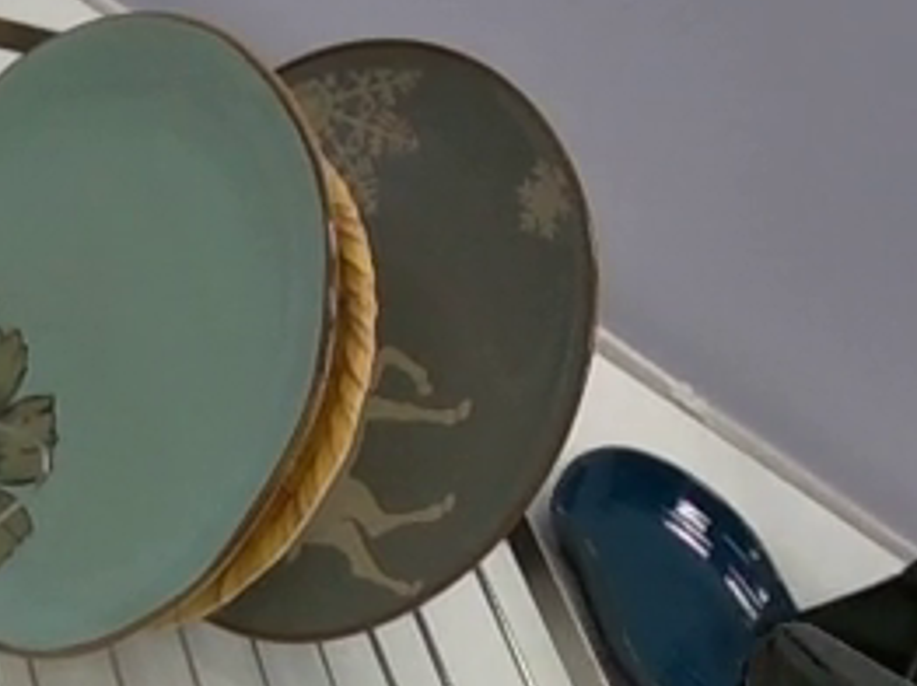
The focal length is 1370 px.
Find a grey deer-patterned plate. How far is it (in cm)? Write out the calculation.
Position in the image: (449, 379)
Opposite edges: (385, 620), (457, 54)
Size in pixels = √((457 - 385)² + (620 - 54)²) = 571 px
Real size ≈ 19.2 cm
Distance = focal length · real size / size in pixels = 1370 · 19.2 / 571 = 46.1 cm
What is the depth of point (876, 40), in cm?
70.0
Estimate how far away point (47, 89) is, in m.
0.449
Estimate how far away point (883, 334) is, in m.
0.829
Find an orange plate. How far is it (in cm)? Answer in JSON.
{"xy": [348, 390], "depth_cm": 40.3}
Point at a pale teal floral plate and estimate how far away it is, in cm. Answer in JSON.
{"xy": [117, 309], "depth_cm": 42.2}
